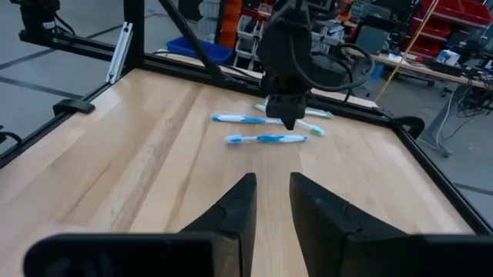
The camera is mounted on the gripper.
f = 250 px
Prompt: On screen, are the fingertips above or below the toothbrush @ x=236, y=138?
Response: below

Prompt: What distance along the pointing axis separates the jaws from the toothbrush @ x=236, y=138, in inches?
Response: 13.8 inches

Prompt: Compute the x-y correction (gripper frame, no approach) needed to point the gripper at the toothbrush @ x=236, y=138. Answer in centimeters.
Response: 3.2 centimeters to the left, 11.1 centimeters down

